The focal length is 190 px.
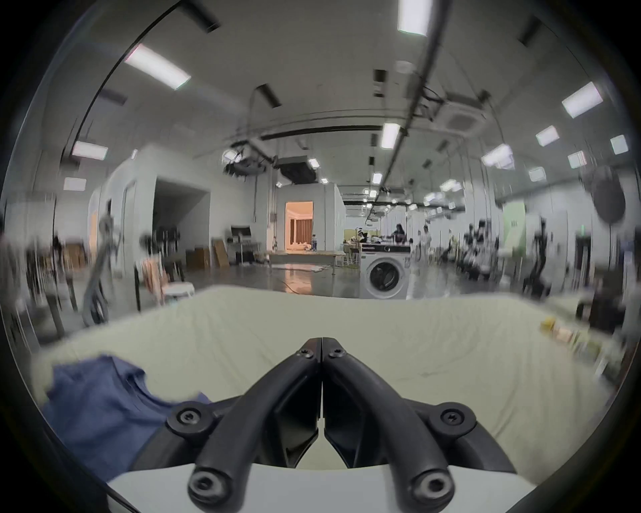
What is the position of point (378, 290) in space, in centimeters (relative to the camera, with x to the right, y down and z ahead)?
(67.8, 39.4, 213.4)

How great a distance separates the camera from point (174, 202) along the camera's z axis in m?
4.883

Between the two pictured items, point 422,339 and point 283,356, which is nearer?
point 283,356

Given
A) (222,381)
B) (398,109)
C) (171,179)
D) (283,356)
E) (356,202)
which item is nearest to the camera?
(222,381)

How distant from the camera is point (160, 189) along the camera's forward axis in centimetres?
372.2

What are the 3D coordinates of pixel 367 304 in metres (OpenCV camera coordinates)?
(0.227, 0.230, 0.891)

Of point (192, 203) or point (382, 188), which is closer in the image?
point (192, 203)

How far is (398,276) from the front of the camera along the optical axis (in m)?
2.071

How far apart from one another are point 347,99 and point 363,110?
2.279ft

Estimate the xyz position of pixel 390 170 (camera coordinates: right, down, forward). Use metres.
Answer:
(2.679, -3.347, 6.547)

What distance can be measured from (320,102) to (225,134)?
154.53 inches

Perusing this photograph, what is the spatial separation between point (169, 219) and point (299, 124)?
5559 millimetres

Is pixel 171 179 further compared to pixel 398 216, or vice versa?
pixel 398 216

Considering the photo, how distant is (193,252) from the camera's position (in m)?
4.725

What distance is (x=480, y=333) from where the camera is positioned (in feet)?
1.599

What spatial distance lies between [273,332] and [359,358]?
0.279m

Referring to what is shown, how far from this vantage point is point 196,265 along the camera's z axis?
4719mm

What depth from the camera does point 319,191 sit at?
272.12 inches

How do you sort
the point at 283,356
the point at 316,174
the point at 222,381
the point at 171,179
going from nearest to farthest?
1. the point at 222,381
2. the point at 283,356
3. the point at 171,179
4. the point at 316,174

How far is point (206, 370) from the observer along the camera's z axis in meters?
0.331

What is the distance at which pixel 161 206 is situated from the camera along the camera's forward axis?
484.9cm

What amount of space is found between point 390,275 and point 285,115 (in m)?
6.216

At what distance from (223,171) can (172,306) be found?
6399mm
